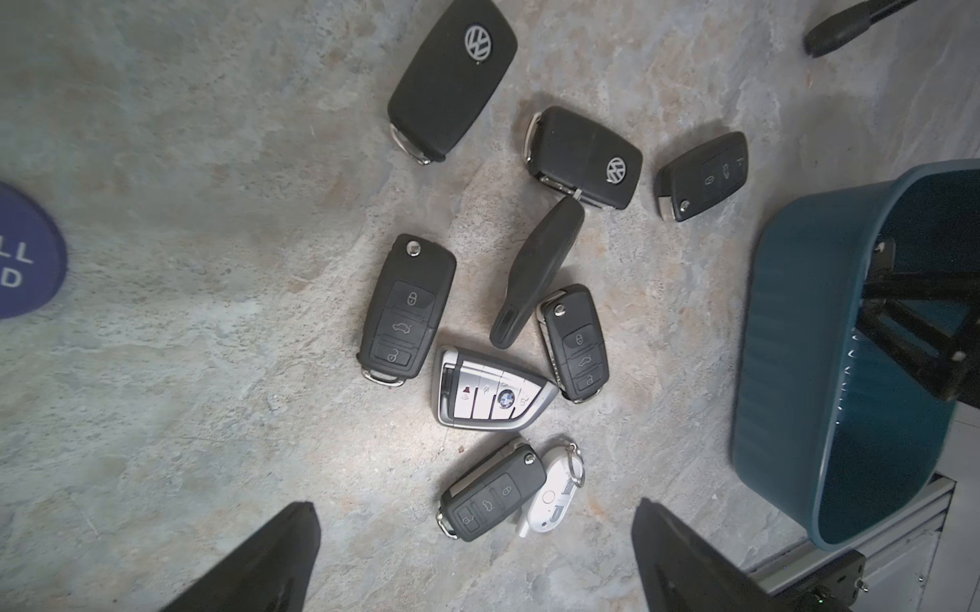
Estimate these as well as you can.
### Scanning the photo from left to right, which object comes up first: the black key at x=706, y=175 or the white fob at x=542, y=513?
The white fob.

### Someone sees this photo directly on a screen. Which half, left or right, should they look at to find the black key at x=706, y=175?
Right.

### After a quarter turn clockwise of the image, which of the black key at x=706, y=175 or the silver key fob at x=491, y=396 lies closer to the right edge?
The black key.

